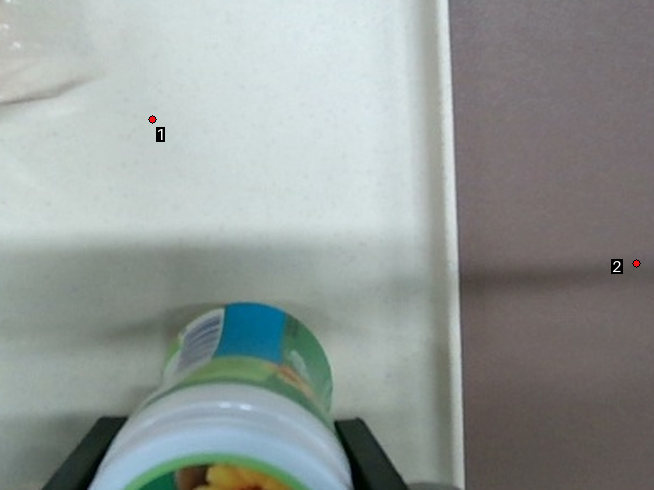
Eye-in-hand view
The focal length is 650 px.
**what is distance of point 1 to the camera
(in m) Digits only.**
0.187

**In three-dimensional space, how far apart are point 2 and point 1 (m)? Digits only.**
0.155

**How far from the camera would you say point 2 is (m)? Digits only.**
0.208

